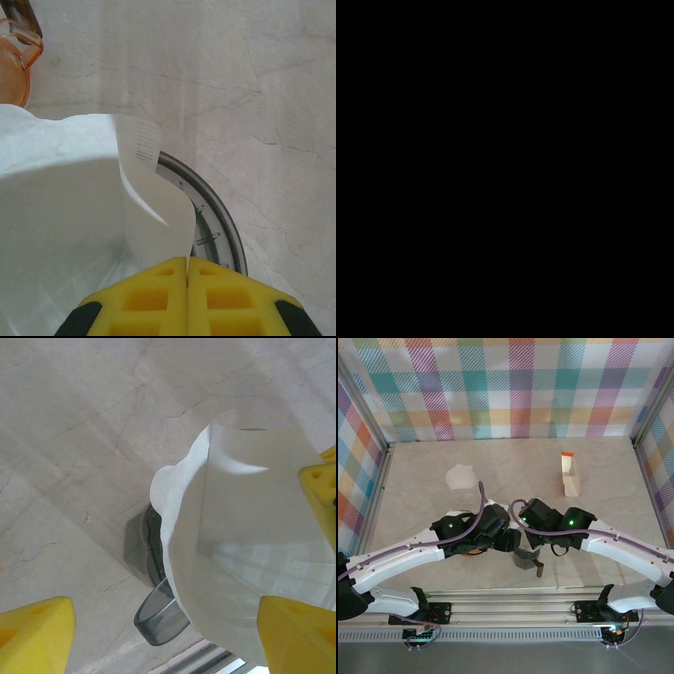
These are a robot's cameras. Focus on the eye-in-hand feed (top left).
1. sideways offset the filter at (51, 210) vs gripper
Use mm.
left: 55 millimetres
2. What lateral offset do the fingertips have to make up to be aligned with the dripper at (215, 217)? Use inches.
right: 0.4 inches
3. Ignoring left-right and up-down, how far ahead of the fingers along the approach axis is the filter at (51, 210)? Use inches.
1.0 inches
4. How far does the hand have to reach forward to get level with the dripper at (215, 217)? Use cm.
1.5 centimetres
